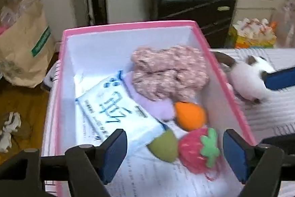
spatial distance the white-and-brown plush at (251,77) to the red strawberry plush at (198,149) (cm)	15
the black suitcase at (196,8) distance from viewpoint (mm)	980
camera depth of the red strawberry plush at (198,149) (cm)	32
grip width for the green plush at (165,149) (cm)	4
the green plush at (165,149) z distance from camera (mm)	324
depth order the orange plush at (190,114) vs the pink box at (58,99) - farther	orange plush
